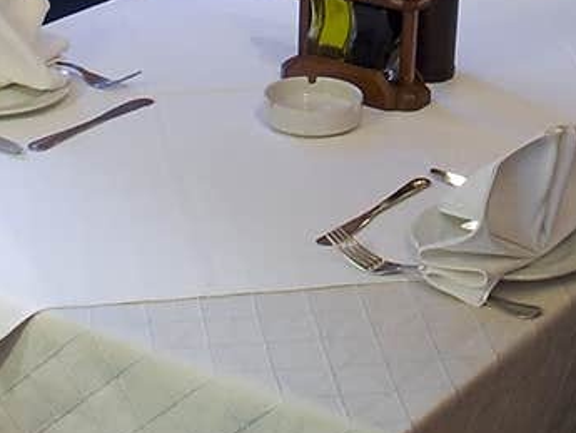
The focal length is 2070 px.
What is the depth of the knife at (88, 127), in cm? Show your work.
Edges: (28, 151), (150, 97)
Physical size parallel to the image plane ≈ 13.4 cm
Apparent size = √((150 − 28)² + (151 − 97)²) = 133 px
Depth = focal length × physical size / apparent size = 2070 × 13.4 / 133 = 208.6 cm
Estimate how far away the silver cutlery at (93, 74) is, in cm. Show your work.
Edges: (56, 60), (138, 79)
Physical size parallel to the image plane ≈ 8.9 cm
Apparent size = √((138 − 56)² + (79 − 60)²) = 84 px
Depth = focal length × physical size / apparent size = 2070 × 8.9 / 84 = 219.3 cm
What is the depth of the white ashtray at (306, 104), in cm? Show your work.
Edges: (262, 106), (362, 110)
Physical size parallel to the image plane ≈ 10.1 cm
Apparent size = √((362 − 262)² + (110 − 106)²) = 100 px
Depth = focal length × physical size / apparent size = 2070 × 10.1 / 100 = 209.1 cm
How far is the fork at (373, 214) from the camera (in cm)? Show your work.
Edges: (319, 246), (430, 179)
Physical size parallel to the image plane ≈ 11.7 cm
Apparent size = √((430 − 319)² + (246 − 179)²) = 130 px
Depth = focal length × physical size / apparent size = 2070 × 11.7 / 130 = 186.3 cm
